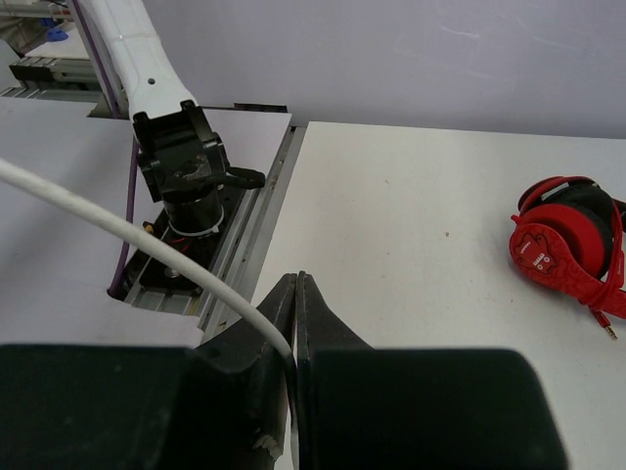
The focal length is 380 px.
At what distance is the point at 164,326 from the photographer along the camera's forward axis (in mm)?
376

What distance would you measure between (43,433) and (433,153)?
23.80 inches

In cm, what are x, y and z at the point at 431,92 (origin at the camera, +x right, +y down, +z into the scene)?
(19.2, -24.0, 61.7)

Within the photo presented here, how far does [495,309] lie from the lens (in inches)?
15.01

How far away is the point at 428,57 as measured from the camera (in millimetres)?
579

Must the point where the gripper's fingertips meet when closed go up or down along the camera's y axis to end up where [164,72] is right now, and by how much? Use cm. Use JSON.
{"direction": "up", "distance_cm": 17.7}

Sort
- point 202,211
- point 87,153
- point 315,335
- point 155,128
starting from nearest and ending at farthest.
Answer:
point 315,335 → point 155,128 → point 202,211 → point 87,153

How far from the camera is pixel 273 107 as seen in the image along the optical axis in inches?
26.76

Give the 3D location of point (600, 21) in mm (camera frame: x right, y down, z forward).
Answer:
(389, -297, 515)

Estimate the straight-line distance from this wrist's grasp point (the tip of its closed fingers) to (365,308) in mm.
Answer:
249

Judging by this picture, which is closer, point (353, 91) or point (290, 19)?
point (290, 19)

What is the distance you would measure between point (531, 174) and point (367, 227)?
0.262m

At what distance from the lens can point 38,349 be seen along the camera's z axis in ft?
0.113

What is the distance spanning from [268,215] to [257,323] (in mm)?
414

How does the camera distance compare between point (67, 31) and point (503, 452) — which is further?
point (67, 31)

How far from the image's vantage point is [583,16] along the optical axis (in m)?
0.513

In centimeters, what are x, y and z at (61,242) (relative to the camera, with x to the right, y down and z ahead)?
(-30.8, 0.2, 46.4)

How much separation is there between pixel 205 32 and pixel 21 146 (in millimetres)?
358

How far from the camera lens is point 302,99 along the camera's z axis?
66.0cm

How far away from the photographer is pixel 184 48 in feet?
2.058

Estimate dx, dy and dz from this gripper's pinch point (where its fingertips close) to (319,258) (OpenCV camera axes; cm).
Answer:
(1.3, 0.3, 28.6)

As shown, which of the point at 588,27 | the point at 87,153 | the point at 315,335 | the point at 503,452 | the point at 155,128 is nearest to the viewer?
the point at 503,452

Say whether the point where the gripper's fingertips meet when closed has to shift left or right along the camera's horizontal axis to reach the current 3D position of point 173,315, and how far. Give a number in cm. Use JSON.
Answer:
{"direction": "left", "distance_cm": 13.4}

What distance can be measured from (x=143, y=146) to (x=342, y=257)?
9.18 inches

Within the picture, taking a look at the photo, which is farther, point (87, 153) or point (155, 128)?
point (87, 153)

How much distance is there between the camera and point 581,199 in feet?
1.238

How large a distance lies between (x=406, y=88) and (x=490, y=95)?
13.3 cm
